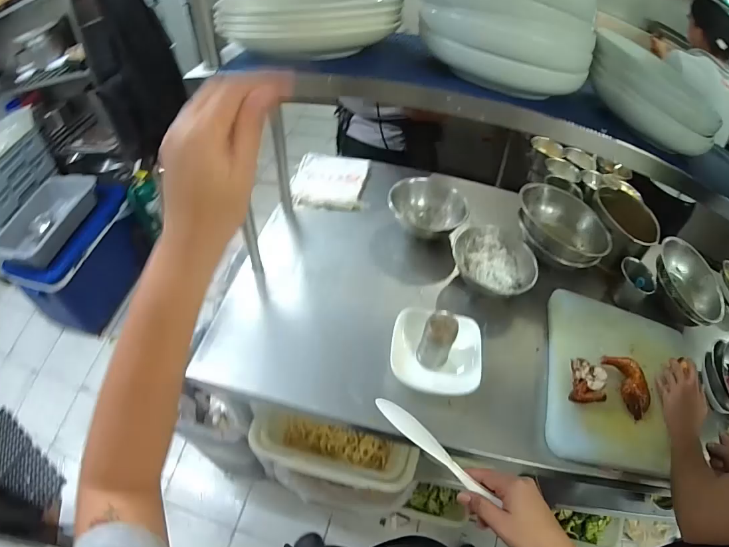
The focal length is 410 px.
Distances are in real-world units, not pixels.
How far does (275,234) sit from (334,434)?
1.529ft

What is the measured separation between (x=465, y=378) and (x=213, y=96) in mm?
534

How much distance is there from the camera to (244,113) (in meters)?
0.247

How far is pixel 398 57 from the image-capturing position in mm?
494

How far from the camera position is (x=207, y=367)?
657 mm

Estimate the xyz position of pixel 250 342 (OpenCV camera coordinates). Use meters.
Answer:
(-0.207, 0.124, 0.716)

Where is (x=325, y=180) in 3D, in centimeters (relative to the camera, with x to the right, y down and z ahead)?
(-8.8, -22.8, 97.9)

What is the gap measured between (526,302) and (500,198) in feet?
3.548

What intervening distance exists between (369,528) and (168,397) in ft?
4.021

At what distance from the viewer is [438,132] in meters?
1.280

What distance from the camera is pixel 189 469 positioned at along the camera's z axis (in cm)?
128.6

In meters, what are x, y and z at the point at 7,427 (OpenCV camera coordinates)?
(-1.613, 0.669, 1.238)

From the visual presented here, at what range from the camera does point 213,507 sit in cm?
117.2

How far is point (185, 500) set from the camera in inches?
46.00

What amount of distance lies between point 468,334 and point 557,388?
7.26 inches

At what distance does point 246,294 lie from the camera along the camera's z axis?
792 mm

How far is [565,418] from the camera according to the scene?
58.3 centimetres
